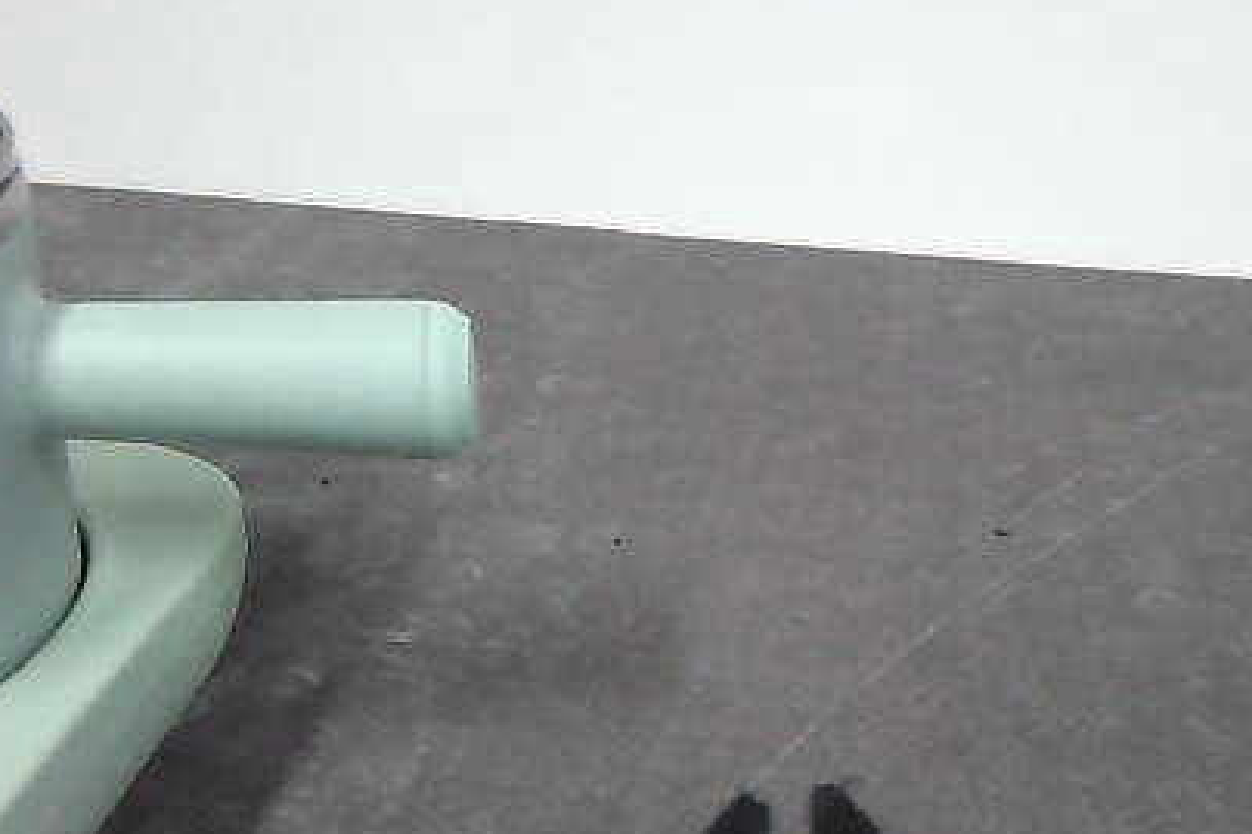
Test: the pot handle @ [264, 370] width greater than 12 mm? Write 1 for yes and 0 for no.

1

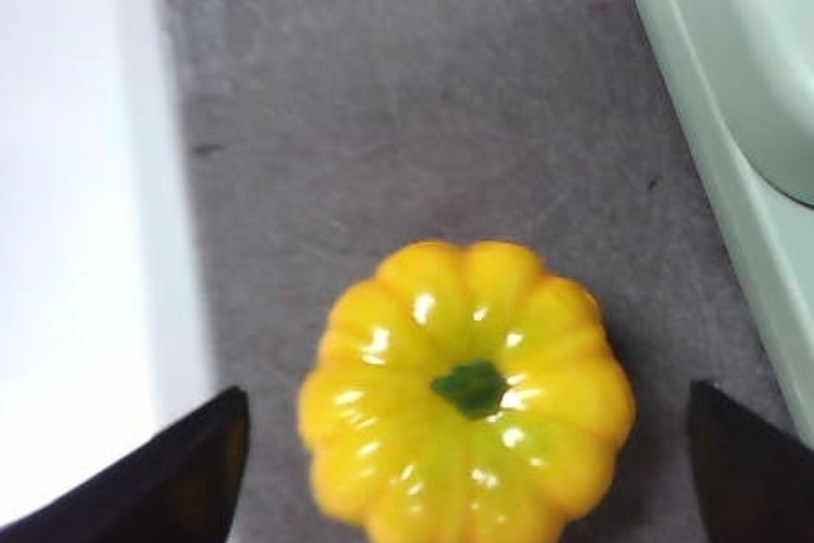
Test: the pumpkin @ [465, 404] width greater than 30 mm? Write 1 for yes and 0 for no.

1

